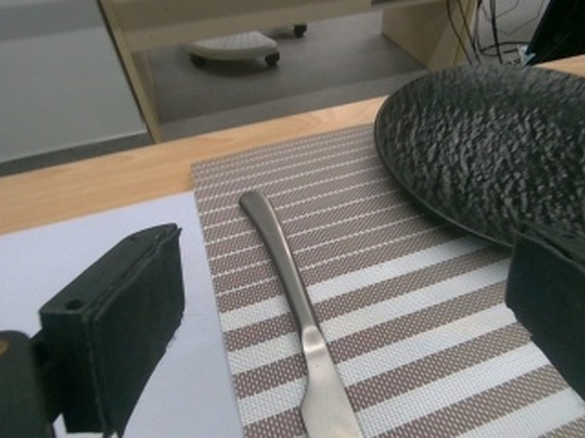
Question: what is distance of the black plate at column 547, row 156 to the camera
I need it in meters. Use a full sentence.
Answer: Measured from the camera, the black plate at column 547, row 156 is 0.26 meters away.

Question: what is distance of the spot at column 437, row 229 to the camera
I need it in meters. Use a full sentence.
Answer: Measured from the camera, the spot at column 437, row 229 is 0.23 meters away.

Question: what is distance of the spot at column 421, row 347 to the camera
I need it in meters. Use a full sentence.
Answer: Measured from the camera, the spot at column 421, row 347 is 0.18 meters away.

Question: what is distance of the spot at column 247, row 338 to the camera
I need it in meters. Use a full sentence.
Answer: Measured from the camera, the spot at column 247, row 338 is 0.19 meters away.

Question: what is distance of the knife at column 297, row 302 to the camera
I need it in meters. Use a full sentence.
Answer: Measured from the camera, the knife at column 297, row 302 is 0.20 meters away.

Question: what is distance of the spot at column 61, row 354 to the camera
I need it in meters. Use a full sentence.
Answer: Measured from the camera, the spot at column 61, row 354 is 0.06 meters away.

